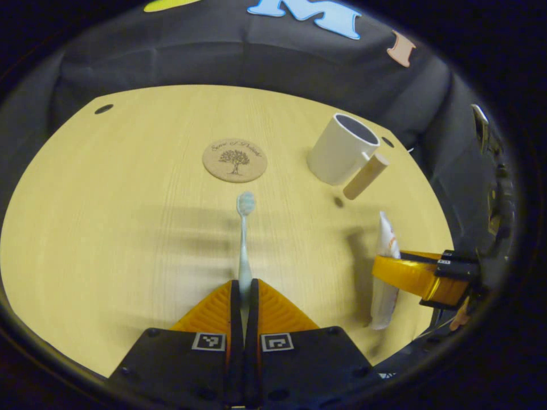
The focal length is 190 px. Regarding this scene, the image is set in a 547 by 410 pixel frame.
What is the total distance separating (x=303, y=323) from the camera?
7.7cm

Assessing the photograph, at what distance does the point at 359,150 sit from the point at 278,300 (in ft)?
0.745

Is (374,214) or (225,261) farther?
(374,214)

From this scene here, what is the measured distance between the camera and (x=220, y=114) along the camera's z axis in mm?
328

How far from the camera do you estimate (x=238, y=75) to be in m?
0.485

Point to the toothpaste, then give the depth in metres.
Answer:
(386, 237), 0.184 metres

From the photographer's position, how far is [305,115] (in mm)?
430

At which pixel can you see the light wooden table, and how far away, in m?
[120, 216], 0.163 m

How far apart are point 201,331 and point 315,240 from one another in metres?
0.188

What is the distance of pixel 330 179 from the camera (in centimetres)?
28.4

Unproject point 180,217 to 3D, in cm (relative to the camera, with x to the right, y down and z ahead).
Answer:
(-10.7, 1.6, 19.0)

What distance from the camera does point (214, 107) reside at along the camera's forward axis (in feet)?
1.118

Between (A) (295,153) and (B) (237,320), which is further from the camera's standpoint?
(A) (295,153)

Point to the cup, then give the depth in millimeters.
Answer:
(338, 151), 242 millimeters

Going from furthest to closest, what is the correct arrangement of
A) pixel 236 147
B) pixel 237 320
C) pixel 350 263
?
pixel 236 147
pixel 350 263
pixel 237 320

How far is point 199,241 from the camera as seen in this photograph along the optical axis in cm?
18.2

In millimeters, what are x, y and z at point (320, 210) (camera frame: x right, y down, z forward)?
(68, 8, 258)

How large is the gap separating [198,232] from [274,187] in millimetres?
125

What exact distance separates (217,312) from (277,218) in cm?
15.8

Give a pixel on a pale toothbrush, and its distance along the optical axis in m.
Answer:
(244,267), 0.140 m

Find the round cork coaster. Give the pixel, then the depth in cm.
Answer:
(235, 160), 25.8 cm

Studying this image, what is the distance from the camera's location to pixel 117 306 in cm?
10.8
